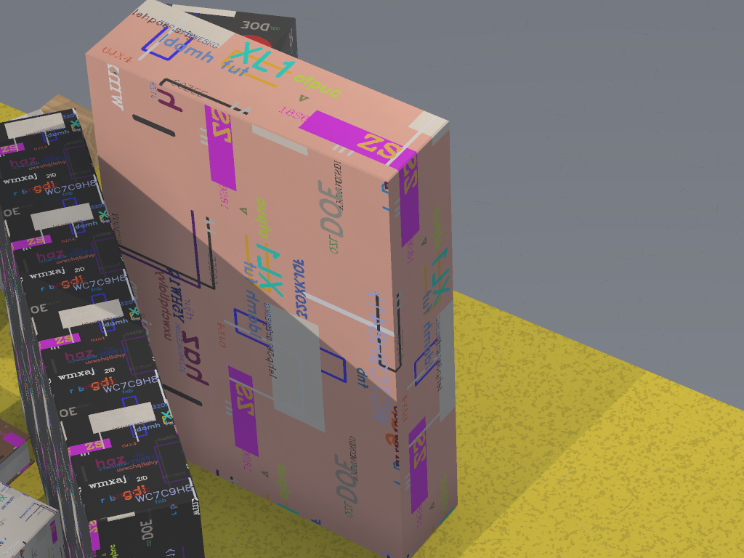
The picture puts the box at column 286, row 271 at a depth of 1.7 metres.
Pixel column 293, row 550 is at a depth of 1.8 metres.
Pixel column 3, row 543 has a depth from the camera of 1.7 metres.
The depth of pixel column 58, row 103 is 2.0 metres.
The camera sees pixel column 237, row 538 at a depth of 1.8 metres.
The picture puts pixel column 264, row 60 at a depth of 1.6 metres.
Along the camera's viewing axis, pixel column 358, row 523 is 1.8 metres out.
